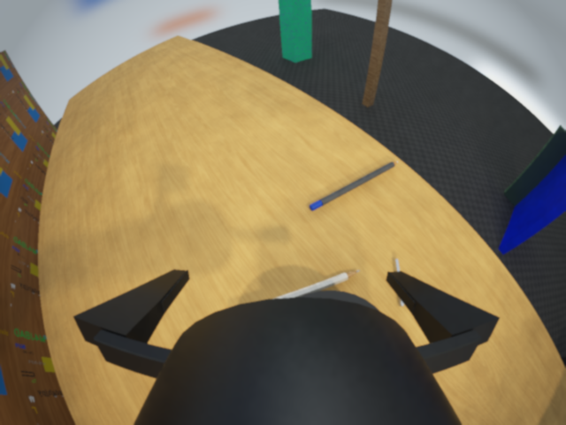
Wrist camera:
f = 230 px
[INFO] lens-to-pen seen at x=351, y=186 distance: 262 millimeters.
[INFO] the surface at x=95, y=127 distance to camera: 417 millimeters.
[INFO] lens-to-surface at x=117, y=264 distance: 236 millimeters.
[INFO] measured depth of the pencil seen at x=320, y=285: 208 millimeters.
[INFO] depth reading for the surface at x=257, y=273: 225 millimeters.
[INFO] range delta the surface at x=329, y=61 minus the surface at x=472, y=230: 1895 millimeters.
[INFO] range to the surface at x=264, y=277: 223 millimeters.
